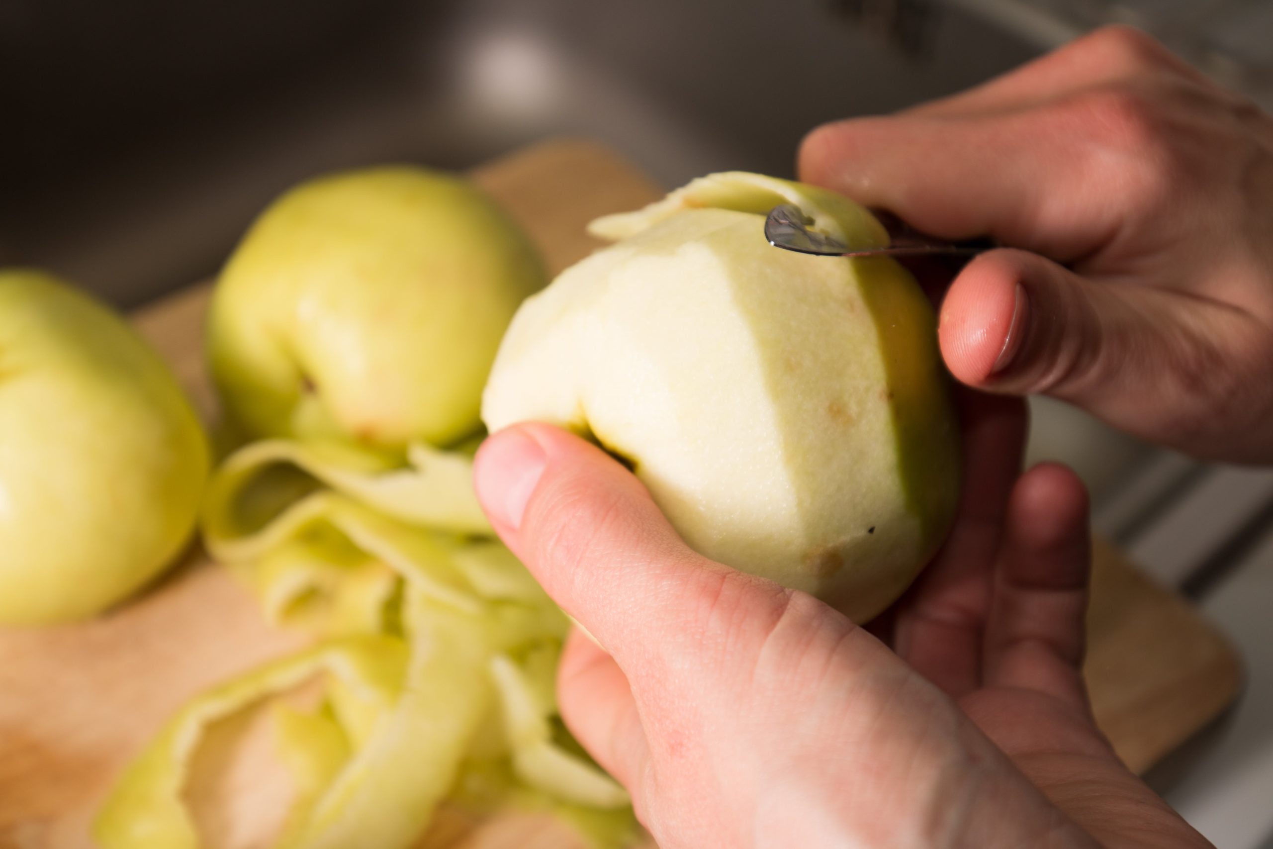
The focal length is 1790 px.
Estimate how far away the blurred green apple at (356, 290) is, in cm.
36.9
